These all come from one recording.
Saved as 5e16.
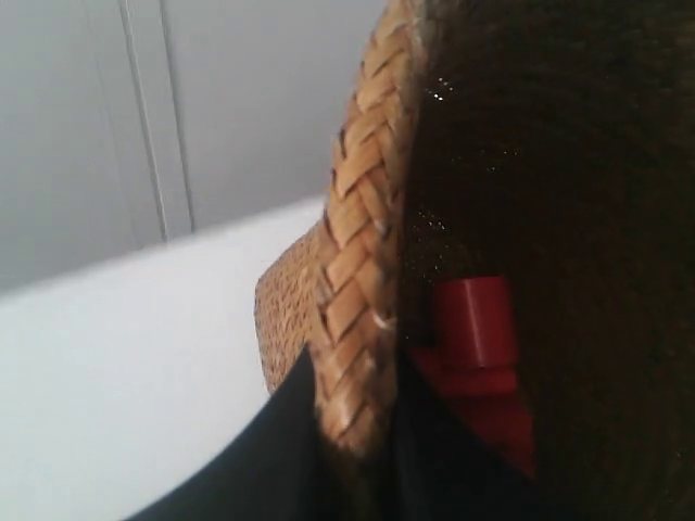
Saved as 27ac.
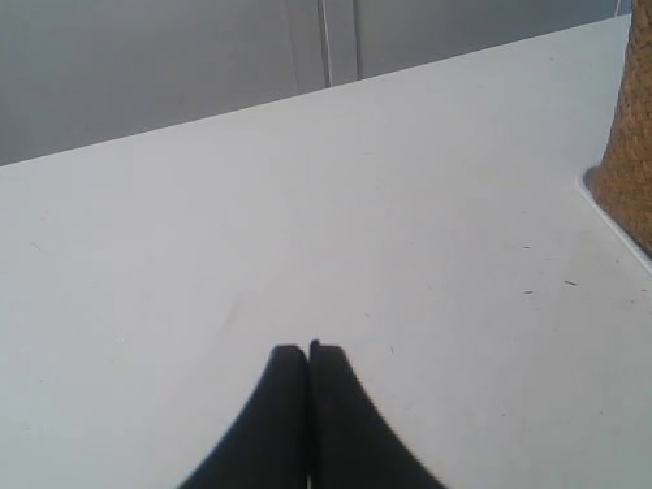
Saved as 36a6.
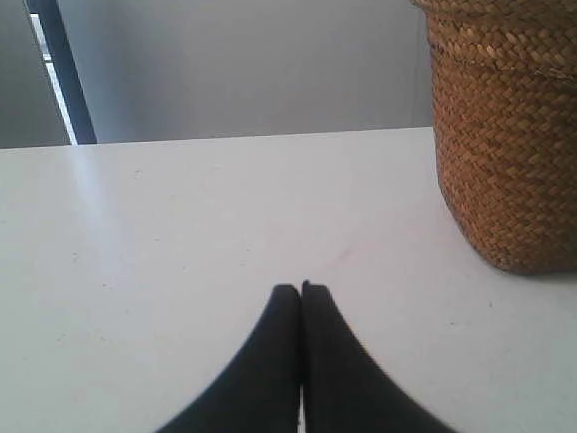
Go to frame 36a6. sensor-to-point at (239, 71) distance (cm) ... 102.0
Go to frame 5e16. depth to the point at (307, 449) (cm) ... 7.5
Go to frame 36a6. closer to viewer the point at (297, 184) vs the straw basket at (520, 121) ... straw basket at (520, 121)
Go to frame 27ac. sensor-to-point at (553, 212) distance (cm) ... 56.5
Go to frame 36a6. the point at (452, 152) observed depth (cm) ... 42.2
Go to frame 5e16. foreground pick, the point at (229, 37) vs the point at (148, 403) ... point at (148, 403)
